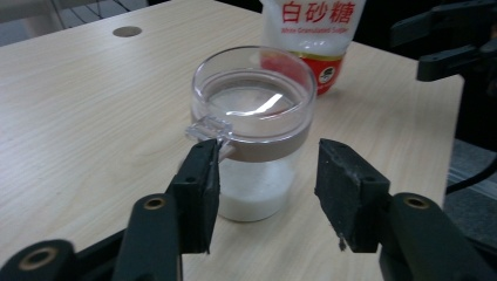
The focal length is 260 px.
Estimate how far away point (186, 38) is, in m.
0.45
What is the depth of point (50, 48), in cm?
39.5
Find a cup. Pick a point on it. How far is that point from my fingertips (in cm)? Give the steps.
Where the fingertips would meet: pixel (270, 157), depth ≈ 11.4 cm
Cup: pixel (273, 77), depth ≈ 18.2 cm
Ahead = object depth - fingertip depth = 18.2 - 11.4 = 6.8 cm
Right of the fingertips ≈ 0.8 cm
Down from the fingertips ≈ -5.2 cm
Total distance = √(ahead² + right² + down²) = √(6.8² + 0.8² + (-5.2)²) = 8.6 cm
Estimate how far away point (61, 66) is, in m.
0.36
